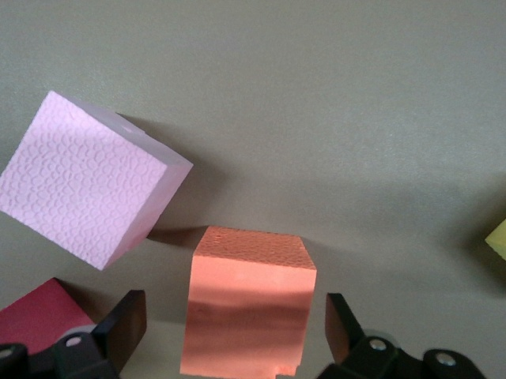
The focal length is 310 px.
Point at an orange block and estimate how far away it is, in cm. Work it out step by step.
Pixel: (251, 280)
Edges: (189, 299), (309, 312)
Size in pixels = sqrt((309 - 189)^2 + (312 - 299)^2) = 121 px
True size ≈ 5.6 cm
Distance from the camera = focal length * true size / size in pixels = 310 * 5.6 / 121 = 14.3 cm
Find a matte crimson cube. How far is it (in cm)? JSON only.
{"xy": [34, 321], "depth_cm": 17.2}
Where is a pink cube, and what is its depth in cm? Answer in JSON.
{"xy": [87, 179], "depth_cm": 13.4}
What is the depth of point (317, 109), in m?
0.19
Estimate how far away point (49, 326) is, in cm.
17.7
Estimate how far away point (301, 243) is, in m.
0.18
